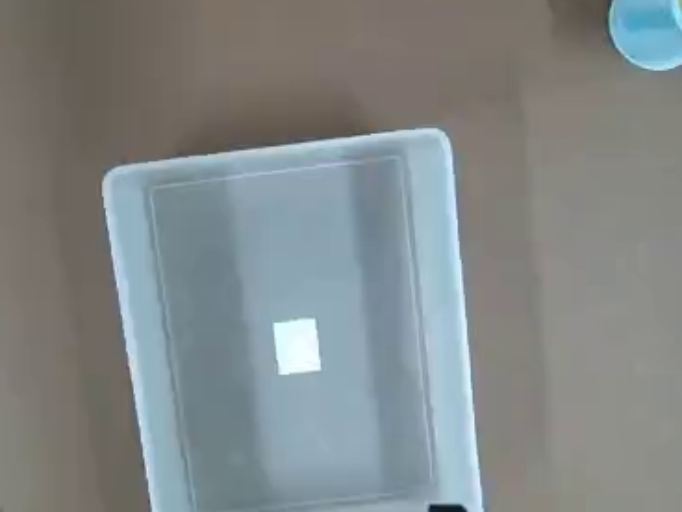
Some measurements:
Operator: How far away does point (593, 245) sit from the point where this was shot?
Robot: About 0.618 meters.
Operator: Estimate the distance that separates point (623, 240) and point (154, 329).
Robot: 0.391 meters or so.
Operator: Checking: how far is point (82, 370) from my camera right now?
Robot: About 0.588 meters.
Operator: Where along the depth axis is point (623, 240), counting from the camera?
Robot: It's about 0.620 meters away.
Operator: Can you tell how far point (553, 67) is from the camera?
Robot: Close to 0.598 meters.
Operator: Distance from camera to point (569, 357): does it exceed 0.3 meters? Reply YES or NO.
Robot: YES.
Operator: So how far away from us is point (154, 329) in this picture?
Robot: It's roughly 0.561 meters from the lens.
